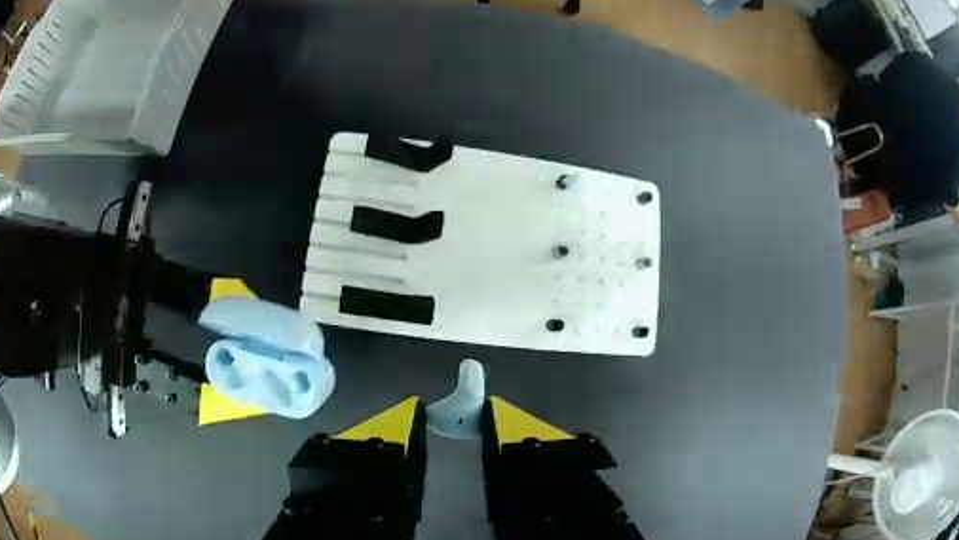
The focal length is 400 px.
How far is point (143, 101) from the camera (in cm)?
23.4
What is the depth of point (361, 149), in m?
0.317
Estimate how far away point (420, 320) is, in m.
0.270
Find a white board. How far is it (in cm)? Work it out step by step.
Position in the image: (500, 280)
Opposite edges: (475, 342), (500, 154)
Span in the image = √((500 - 475)² + (342 - 154)²) = 190 px
Actual span ≈ 15.6 cm
Depth = focal length × actual span / span in the image = 400 × 15.6 / 190 = 32.8 cm
